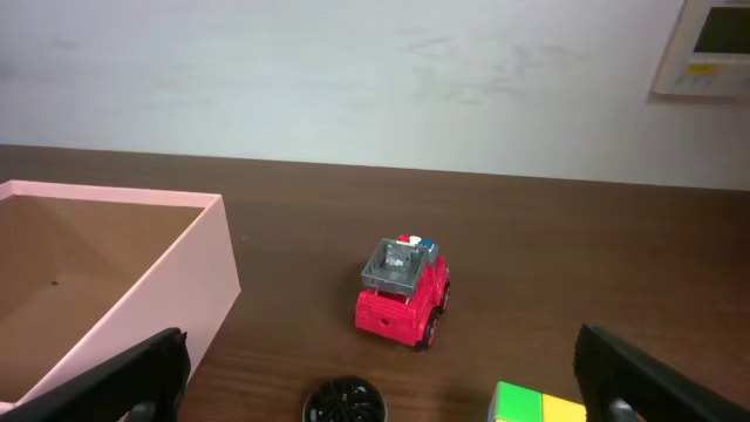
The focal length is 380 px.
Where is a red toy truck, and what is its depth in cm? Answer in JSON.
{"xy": [402, 300], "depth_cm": 27.7}
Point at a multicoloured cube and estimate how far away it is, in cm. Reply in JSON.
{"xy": [519, 405], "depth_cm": 20.6}
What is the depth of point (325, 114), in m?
0.592
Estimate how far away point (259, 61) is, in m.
0.564
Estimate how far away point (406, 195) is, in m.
0.529
